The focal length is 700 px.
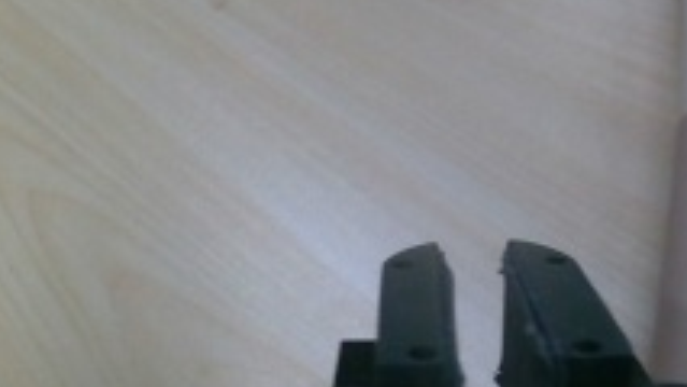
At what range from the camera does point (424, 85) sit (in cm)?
19.2

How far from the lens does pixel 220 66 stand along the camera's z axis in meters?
0.22

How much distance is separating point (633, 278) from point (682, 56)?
6.7cm

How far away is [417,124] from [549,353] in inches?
4.54

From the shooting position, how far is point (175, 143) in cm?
20.1

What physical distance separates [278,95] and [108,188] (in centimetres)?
5.3

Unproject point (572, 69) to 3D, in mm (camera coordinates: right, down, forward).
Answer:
(60, -32, 182)

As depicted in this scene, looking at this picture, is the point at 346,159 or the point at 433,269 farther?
the point at 346,159

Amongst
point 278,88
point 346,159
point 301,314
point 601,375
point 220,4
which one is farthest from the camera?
point 220,4

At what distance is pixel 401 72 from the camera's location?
0.646ft

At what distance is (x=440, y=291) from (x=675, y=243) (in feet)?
0.26

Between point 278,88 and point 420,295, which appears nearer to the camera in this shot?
point 420,295

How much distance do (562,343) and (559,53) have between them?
0.424 feet

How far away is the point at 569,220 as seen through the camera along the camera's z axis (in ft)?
0.51

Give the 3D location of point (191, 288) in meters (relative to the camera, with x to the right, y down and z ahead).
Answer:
(-0.036, 0.023, 0.171)

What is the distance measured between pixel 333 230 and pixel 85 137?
8.6 cm

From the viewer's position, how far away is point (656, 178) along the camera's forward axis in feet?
0.51

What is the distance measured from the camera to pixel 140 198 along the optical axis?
19.2 cm

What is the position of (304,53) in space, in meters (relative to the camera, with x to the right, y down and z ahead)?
(-0.011, -0.040, 0.211)

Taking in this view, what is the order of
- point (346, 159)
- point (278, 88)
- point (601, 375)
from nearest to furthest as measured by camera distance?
point (601, 375) → point (346, 159) → point (278, 88)

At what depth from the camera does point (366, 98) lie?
0.636 feet

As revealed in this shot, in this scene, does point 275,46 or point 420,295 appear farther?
point 275,46

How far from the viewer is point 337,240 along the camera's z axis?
0.17 metres
